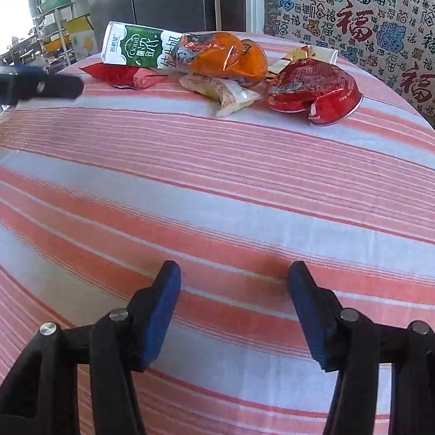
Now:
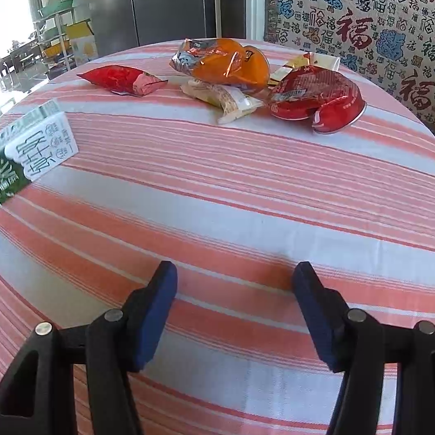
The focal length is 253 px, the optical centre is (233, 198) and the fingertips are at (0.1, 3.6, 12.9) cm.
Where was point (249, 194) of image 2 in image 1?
[245, 185]
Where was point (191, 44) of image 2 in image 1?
[189, 39]
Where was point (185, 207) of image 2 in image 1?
[184, 198]
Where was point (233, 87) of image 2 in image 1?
[231, 80]
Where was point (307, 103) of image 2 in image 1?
[303, 95]
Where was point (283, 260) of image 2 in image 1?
[280, 251]
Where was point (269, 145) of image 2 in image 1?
[267, 138]
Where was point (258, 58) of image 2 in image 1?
[256, 51]
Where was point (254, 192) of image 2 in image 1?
[251, 183]
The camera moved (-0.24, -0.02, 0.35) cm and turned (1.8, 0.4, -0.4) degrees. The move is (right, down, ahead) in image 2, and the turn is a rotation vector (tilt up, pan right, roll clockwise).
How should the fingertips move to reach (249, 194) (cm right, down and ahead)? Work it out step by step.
In image 1: (245, 185)
Lens distortion: small
Corrected for the turn = (245, 185) rotated by (-1.8, -0.4, 0.4) degrees = (243, 193)
Disparity in x = 243 − 249 = -6 px, too small to triangulate
Depth ≈ 14.9 cm
Right of the camera = (x − centre x) × depth / focal length = (249 − 233) × 14.9 / 253 = 0.9 cm
Down from the camera = (y − centre y) × depth / focal length = (194 − 198) × 14.9 / 253 = -0.2 cm
From the fingertips = (right, down, depth) − fingertips = (0.9, -0.2, 14.9) − (0.1, 3.6, 12.9) = (0.8, -3.8, 2.0) cm
Between the fingers? no
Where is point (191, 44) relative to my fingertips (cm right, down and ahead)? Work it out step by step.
In image 1: (189, 39)
Lens distortion: too large to triangulate
Depth ≈ 19.7 cm
Right of the camera ≈ -3.8 cm
Down from the camera ≈ -13.9 cm
From the fingertips = (right, down, depth) − fingertips = (-3.8, -13.9, 19.7) − (0.1, 3.6, 12.9) = (-3.9, -17.5, 6.8) cm
Between the fingers? no
